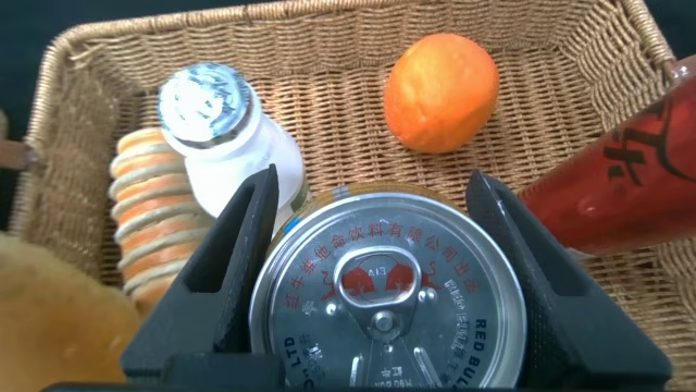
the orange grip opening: 7.4 centimeters
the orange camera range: 20.6 centimeters
